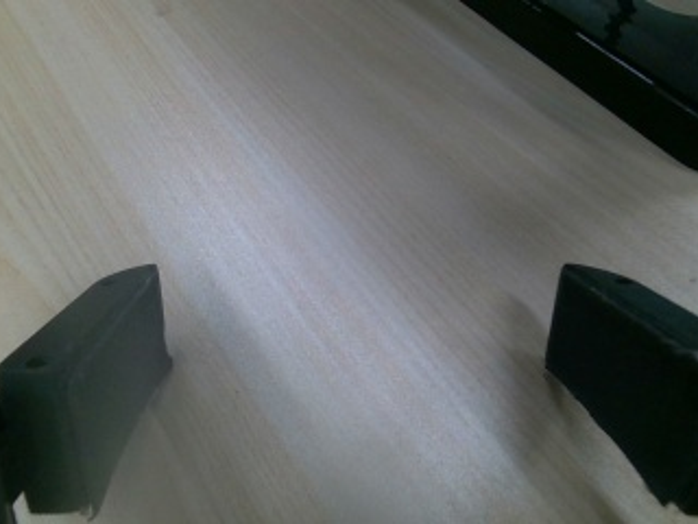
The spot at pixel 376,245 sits 11.5 cm from the camera.
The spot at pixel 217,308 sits 10.5 cm from the camera.
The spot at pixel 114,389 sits 6.5 cm from the camera.
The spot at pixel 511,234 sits 11.8 cm from the camera.
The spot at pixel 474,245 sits 11.6 cm from the camera.
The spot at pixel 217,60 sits 14.4 cm from the camera.
